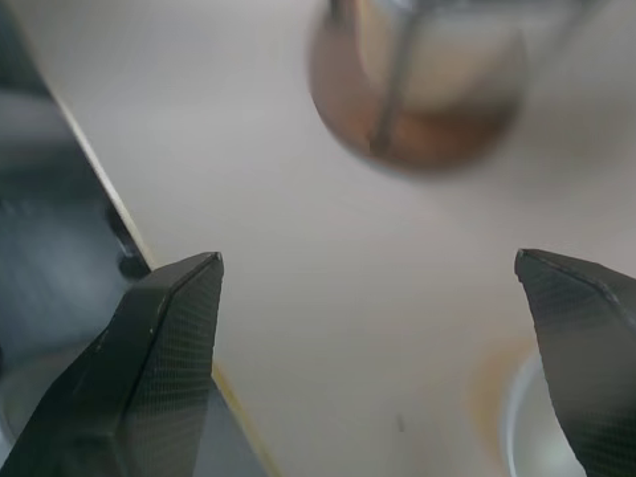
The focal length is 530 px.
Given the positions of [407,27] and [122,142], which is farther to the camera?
[122,142]

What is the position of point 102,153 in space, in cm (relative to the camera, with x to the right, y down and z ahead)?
(-10.3, -4.1, 24.8)

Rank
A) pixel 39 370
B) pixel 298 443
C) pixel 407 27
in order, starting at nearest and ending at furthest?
1. pixel 407 27
2. pixel 298 443
3. pixel 39 370

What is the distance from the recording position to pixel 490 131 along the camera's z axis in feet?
0.803

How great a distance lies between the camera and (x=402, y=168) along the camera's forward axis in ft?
0.806

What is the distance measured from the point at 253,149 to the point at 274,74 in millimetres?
38

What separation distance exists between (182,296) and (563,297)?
0.061 metres

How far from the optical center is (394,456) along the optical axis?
228 millimetres

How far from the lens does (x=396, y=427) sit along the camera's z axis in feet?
0.754

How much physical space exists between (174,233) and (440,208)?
12.4cm

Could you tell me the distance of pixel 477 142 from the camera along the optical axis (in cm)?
24.4

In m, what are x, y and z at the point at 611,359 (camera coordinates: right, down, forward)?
(0.040, 0.017, 0.072)

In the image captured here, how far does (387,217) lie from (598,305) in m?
0.169

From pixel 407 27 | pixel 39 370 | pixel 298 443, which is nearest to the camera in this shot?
pixel 407 27

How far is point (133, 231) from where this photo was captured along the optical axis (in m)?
0.245

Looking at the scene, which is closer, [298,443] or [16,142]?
[298,443]

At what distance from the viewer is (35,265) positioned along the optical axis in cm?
96.1

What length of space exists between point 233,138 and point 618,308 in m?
0.202

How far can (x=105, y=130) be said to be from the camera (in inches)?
9.81

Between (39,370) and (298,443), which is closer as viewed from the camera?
(298,443)

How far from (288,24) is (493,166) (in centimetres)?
12.1

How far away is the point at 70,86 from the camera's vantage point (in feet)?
0.827

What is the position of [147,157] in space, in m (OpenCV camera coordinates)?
(-0.081, -0.039, 0.247)
